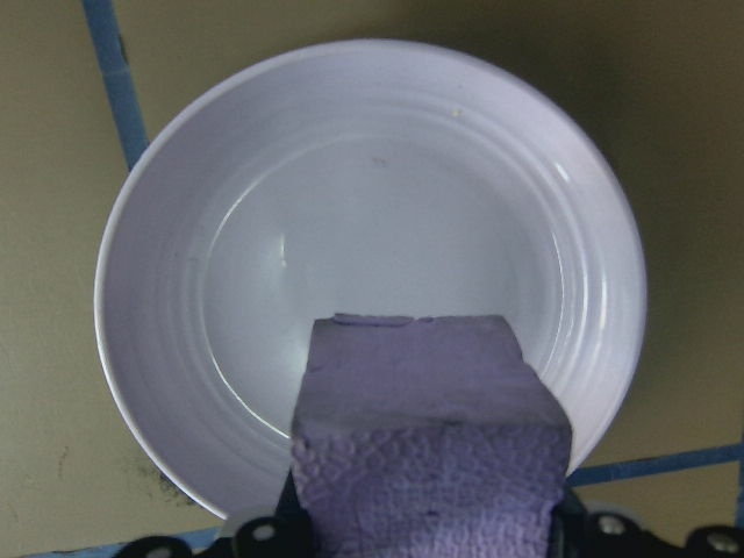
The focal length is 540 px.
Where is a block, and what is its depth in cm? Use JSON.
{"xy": [431, 431], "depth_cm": 11.1}
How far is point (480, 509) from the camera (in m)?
0.117
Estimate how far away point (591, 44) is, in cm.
19.5
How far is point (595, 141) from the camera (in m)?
0.205
